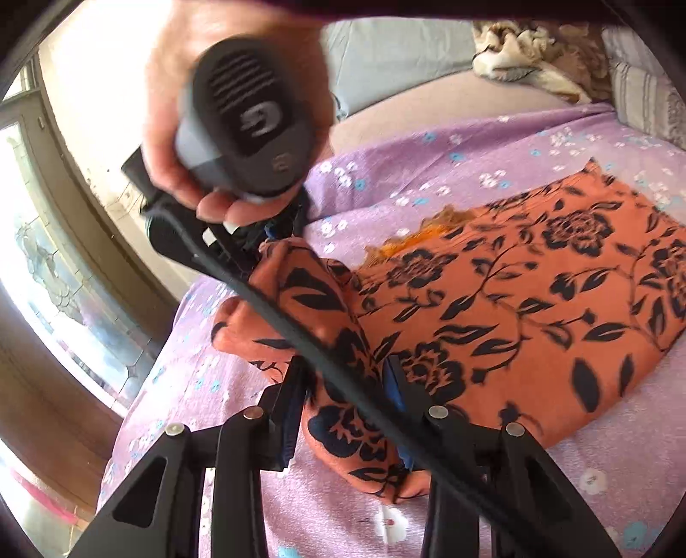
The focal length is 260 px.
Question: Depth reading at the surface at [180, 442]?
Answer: 5.9 centimeters

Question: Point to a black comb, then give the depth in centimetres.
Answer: not in frame

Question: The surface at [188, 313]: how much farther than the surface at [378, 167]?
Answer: 15.3 centimeters

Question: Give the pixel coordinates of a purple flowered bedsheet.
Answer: [429, 155]

